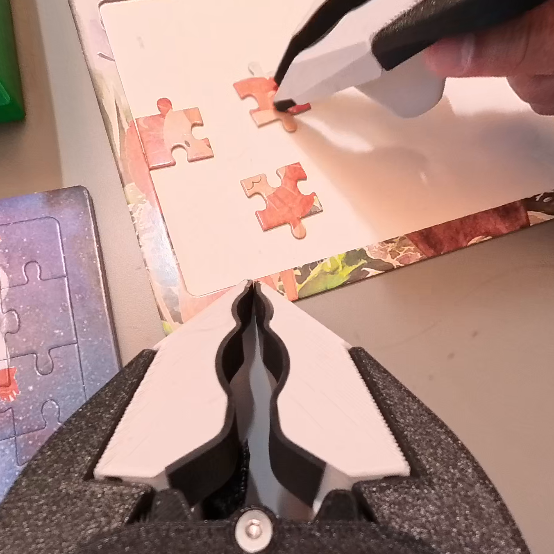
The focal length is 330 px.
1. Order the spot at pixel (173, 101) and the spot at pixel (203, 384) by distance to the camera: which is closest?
spot at pixel (203, 384)
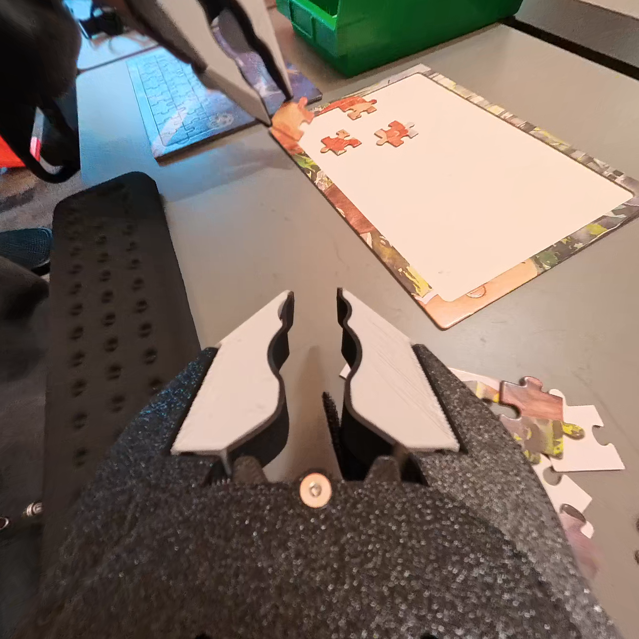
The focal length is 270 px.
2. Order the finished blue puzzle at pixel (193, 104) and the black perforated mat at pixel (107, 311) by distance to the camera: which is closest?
black perforated mat
